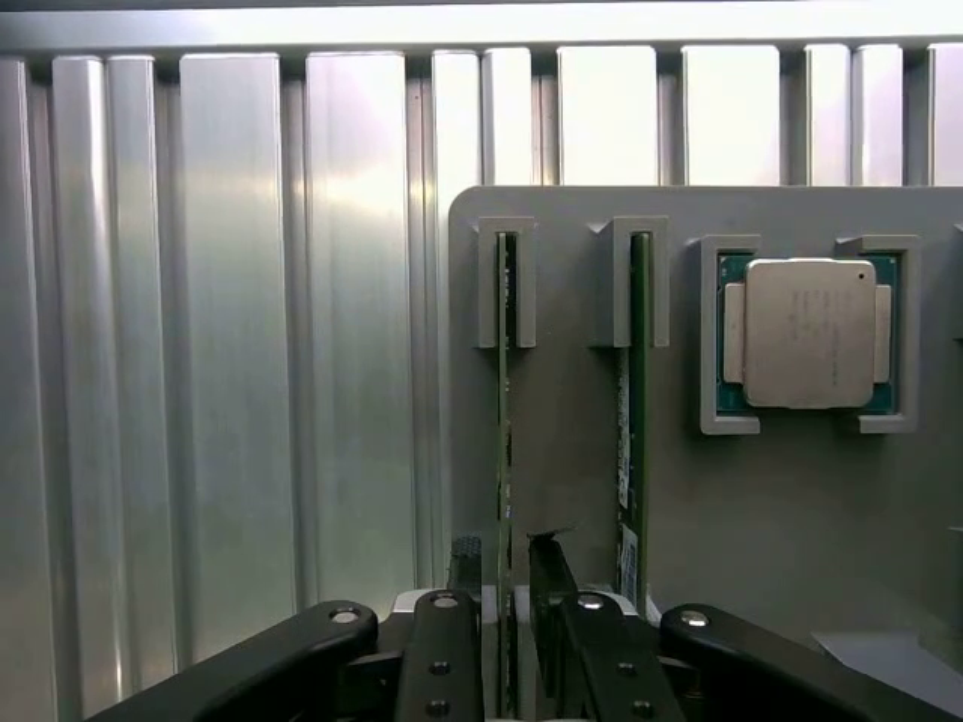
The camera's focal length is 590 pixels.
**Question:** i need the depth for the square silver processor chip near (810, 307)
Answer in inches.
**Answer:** Roughly 6.6 inches

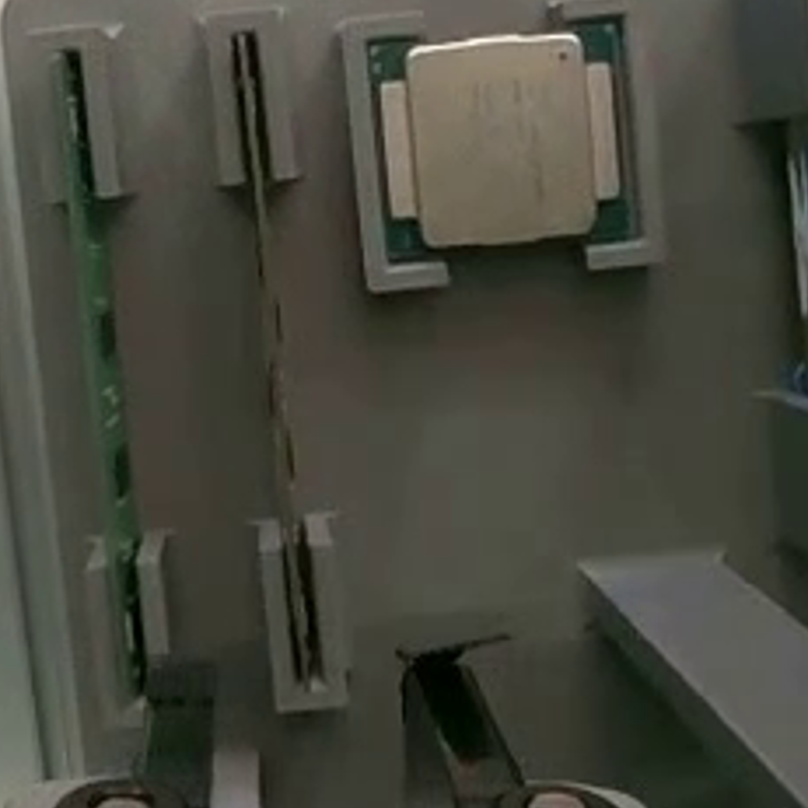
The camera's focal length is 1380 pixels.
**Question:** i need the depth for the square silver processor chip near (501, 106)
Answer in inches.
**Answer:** Roughly 11.4 inches

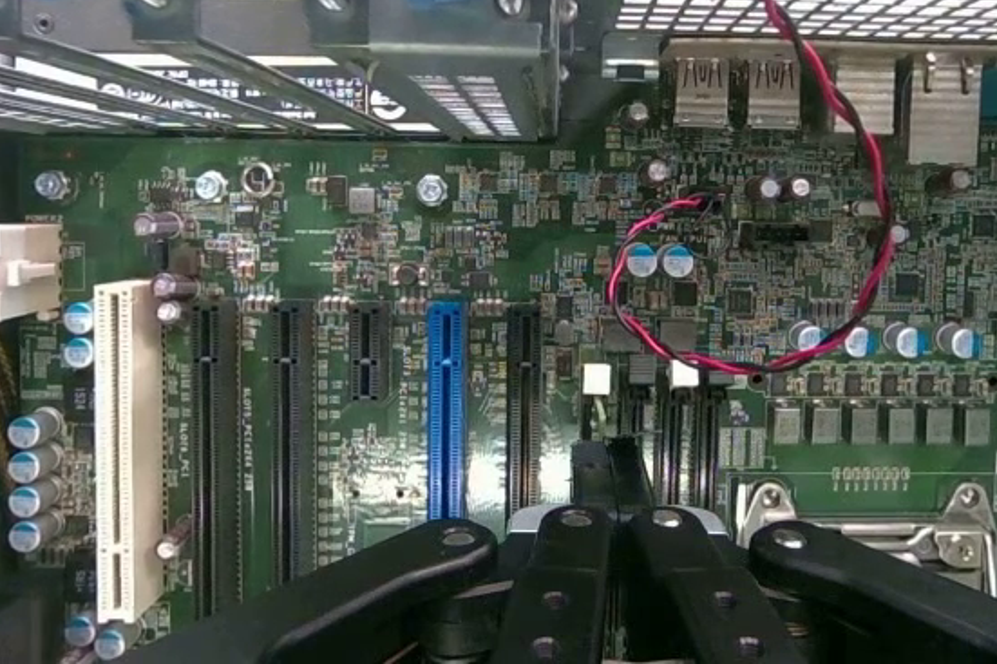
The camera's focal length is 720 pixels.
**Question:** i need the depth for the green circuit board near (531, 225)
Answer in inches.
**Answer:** Roughly 7.5 inches

